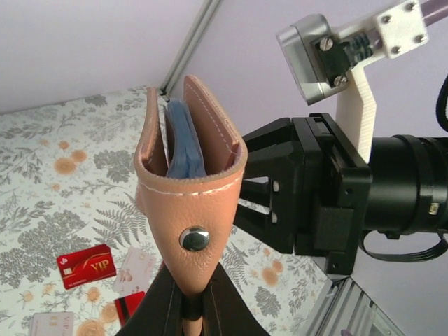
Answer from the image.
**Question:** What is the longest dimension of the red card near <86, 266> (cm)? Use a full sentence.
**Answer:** The actual length of the red card near <86, 266> is close to 8.3 cm.

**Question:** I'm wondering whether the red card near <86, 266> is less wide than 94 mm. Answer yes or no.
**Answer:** yes

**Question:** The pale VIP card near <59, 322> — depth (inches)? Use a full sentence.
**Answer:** Looking through the camera, the pale VIP card near <59, 322> is about 16.9 in away.

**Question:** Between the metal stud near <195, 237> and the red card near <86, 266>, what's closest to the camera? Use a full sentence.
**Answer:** In the comparison between the metal stud near <195, 237> and the red card near <86, 266>, the closer to the camera is the metal stud.

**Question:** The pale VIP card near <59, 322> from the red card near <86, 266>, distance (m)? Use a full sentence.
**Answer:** The direct distance between the pale VIP card near <59, 322> and the red card near <86, 266> works out to 0.089 m.

